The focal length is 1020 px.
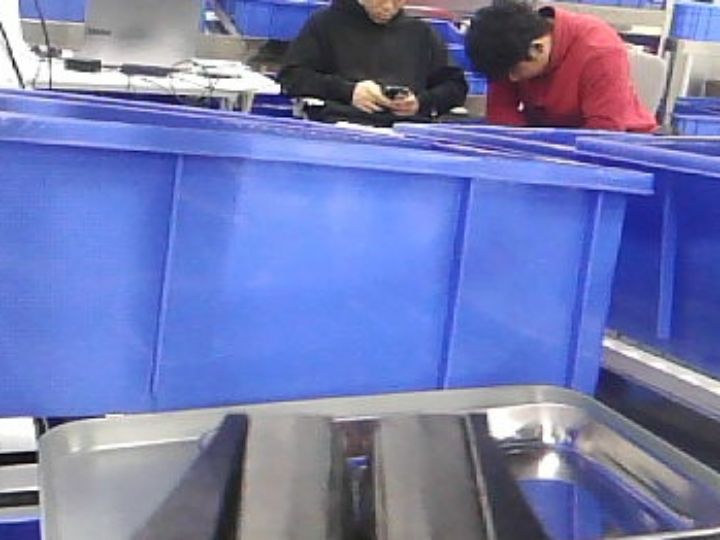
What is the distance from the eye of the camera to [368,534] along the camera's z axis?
95mm

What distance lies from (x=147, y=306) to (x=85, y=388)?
0.056 meters

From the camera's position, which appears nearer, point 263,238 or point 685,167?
point 263,238

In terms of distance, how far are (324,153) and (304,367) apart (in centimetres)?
13.5

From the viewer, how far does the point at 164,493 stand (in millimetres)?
541

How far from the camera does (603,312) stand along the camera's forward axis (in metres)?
0.728

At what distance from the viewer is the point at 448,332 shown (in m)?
0.670

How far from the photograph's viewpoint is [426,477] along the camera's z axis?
0.104 m

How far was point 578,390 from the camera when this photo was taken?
72.1 centimetres

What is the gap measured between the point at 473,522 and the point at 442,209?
0.554m

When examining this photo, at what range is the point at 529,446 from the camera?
2.059ft

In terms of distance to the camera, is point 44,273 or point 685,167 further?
point 685,167

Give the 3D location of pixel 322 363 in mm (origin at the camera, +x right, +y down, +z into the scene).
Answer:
(-23, 58, 638)

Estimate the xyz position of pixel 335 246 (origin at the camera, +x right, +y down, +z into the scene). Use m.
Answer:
(-0.015, -0.014, 0.619)

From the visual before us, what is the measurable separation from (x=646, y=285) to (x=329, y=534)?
0.785m

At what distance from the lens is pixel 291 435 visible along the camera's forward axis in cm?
11.1

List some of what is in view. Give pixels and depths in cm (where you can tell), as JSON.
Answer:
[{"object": "small tray", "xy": [611, 485], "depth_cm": 57.6}, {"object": "larger tray", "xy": [118, 493]}]
